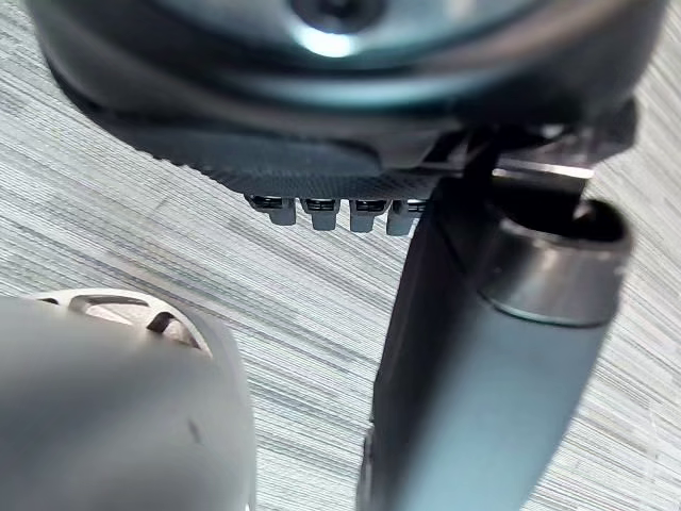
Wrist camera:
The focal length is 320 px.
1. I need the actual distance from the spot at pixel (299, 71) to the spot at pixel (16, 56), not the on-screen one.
29.1 inches.
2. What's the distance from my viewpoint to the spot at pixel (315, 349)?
22.8 inches.
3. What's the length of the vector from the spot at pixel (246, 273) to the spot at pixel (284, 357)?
6.4 inches.
